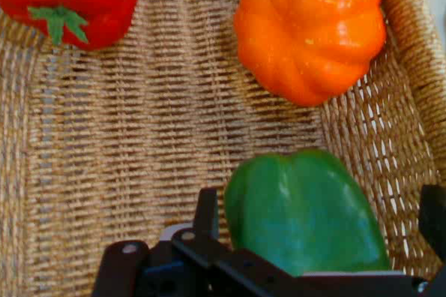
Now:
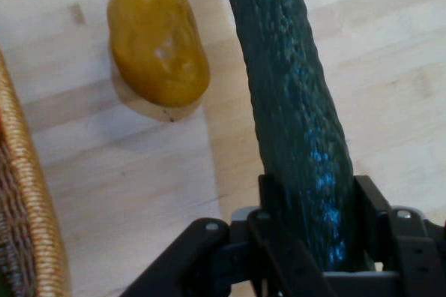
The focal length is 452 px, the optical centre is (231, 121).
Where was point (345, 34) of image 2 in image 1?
out of view
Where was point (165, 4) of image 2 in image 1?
out of view
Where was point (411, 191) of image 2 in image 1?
out of view
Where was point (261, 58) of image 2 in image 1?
out of view
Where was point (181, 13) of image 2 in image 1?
out of view
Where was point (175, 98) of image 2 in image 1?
out of view
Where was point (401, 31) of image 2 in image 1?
out of view
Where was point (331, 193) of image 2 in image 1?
out of view
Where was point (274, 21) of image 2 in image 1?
out of view
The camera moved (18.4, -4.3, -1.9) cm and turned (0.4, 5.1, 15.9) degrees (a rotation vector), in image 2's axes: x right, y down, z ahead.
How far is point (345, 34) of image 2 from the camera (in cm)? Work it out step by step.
Same point in image 1: out of view, so can't triangulate
Estimated depth ~ 34.2 cm
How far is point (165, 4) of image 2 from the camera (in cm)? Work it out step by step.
Same point in image 1: out of view, so can't triangulate
Estimated depth ~ 28.8 cm
